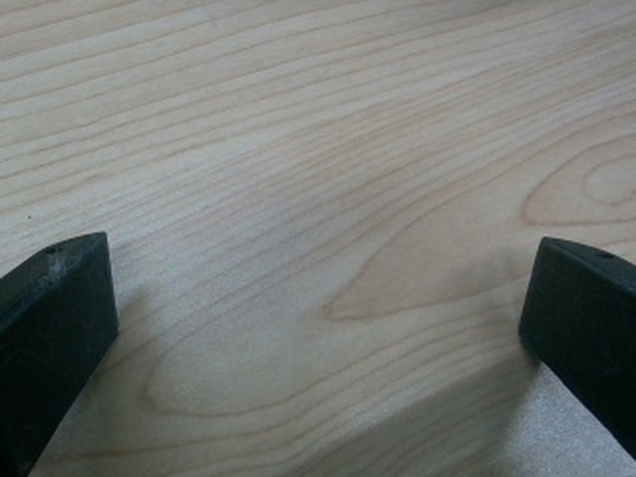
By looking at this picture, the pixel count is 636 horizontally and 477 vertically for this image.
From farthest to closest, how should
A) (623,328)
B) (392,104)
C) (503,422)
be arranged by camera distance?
(392,104) > (503,422) > (623,328)

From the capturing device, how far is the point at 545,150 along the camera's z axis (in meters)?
0.126

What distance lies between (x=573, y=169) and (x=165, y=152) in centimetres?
11.2

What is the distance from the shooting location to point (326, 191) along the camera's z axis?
4.49 inches

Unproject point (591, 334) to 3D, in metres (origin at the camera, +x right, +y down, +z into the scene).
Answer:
(0.044, 0.016, 0.074)

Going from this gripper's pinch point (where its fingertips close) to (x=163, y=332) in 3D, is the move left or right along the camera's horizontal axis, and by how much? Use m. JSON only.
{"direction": "left", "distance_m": 0.034}

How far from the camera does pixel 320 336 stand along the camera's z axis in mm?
98

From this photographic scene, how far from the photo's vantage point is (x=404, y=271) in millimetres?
106

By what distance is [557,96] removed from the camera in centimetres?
13.5

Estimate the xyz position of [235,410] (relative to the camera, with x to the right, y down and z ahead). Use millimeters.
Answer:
(-17, 36, 89)

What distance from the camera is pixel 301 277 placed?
0.338ft

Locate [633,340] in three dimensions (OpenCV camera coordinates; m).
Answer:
(0.046, 0.015, 0.067)

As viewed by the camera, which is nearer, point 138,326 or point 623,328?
point 623,328

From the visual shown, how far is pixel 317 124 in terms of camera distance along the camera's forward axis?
0.404ft

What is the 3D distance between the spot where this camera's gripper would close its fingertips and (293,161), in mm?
29

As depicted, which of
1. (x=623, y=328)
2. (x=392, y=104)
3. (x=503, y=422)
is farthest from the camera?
(x=392, y=104)

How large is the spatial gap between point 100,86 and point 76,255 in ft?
0.239

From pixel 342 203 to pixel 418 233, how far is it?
2.0 cm

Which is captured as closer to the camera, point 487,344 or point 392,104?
point 487,344

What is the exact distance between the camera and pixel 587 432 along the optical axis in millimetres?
95

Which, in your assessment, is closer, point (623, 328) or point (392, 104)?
point (623, 328)

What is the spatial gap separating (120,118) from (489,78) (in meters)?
0.111

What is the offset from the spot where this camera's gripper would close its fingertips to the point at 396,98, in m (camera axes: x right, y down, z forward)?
(0.024, -0.049, 0.016)

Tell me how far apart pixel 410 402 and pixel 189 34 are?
0.408 ft

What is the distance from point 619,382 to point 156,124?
11.8 centimetres

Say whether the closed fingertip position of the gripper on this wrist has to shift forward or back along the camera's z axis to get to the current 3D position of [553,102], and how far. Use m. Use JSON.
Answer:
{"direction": "forward", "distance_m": 0.020}

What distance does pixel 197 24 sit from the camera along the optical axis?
137mm
